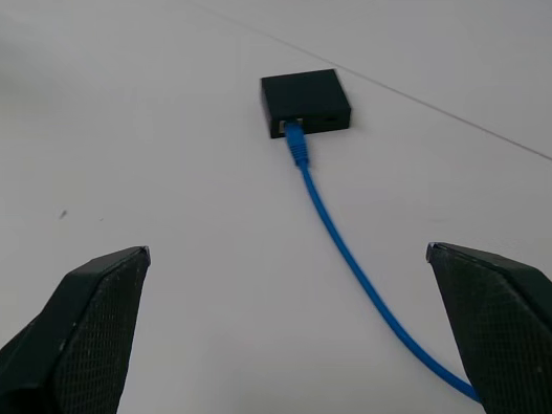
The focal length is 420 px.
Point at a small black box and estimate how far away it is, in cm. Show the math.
Pixel: (310, 97)
Opposite edges: (264, 108), (346, 98)
Span in pixels = √((346 - 264)² + (108 - 98)²) = 83 px
Real span ≈ 5.5 cm
Depth = focal length · real span / span in pixels = 420 · 5.5 / 83 = 27.8 cm
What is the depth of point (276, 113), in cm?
26.6
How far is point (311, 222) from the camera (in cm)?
23.1
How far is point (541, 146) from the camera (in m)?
0.27
